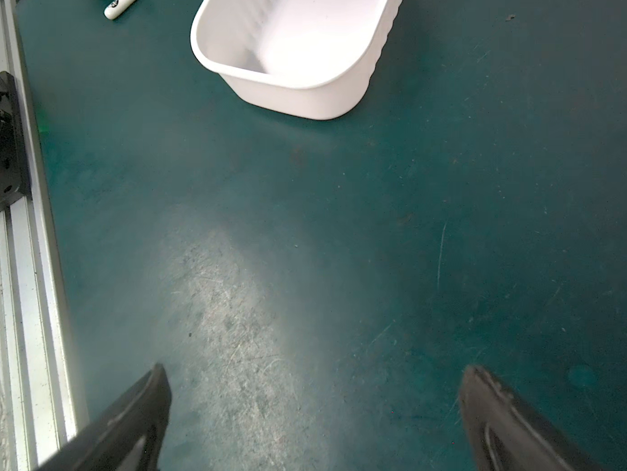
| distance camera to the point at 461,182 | 250 millimeters. |
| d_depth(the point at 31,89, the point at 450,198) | 153 millimeters. |
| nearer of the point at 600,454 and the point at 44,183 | The point at 600,454. |
